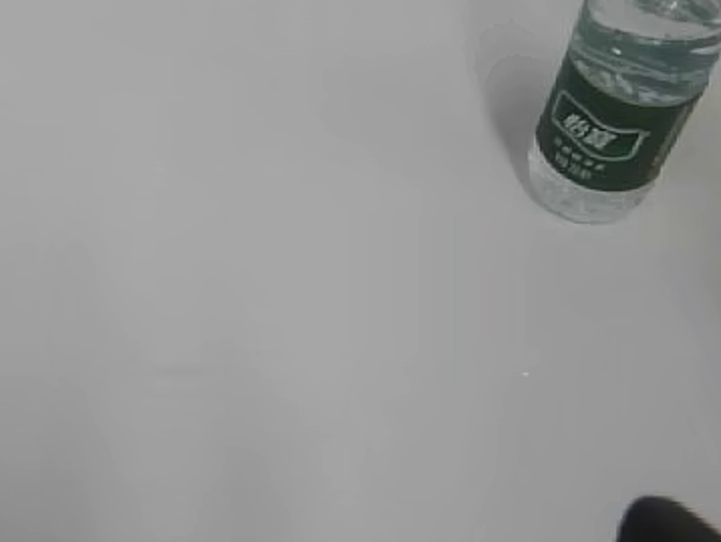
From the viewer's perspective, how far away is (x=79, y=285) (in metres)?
0.40

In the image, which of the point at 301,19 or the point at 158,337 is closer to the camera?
the point at 158,337

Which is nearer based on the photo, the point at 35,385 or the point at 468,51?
the point at 35,385

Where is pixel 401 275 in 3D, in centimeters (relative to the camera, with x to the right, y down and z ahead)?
(1.7, 0.2, 41.5)

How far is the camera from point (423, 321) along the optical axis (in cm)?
40.0

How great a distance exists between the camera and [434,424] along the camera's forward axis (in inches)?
14.55

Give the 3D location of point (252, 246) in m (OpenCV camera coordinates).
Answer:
(-0.046, -0.010, 0.418)

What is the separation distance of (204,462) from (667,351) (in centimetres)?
18.7

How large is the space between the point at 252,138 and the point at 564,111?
5.69 inches

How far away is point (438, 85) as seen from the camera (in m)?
0.50

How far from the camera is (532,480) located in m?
0.36

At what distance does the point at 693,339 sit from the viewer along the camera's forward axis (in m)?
0.41

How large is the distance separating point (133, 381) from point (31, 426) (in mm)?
40

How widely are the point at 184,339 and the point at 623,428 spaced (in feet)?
0.56

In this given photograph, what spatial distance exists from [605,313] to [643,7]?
12.2cm

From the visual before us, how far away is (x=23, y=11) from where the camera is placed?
512 mm

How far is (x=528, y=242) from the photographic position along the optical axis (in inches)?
17.05

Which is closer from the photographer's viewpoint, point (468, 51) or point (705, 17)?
point (705, 17)

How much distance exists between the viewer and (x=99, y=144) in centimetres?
45.1

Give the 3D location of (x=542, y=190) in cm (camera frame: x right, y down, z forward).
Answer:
(7.9, -3.5, 44.0)
